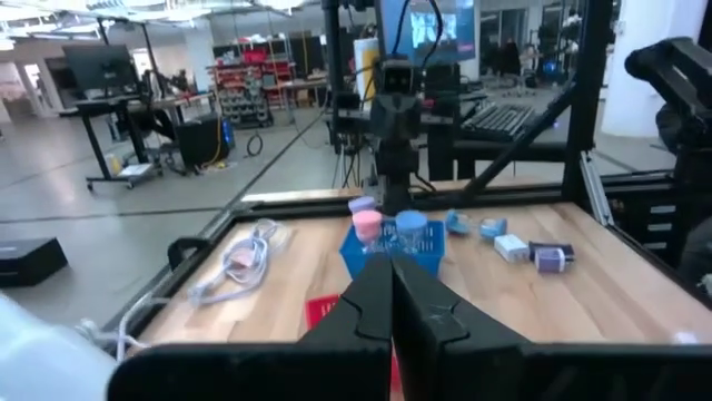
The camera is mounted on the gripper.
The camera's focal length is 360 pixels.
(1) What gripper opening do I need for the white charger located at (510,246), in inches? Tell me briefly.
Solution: The width across the white charger located at (510,246) works out to 1.8 inches.
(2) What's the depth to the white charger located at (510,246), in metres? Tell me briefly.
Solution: In camera coordinates, the white charger located at (510,246) has a depth of 0.561 metres.
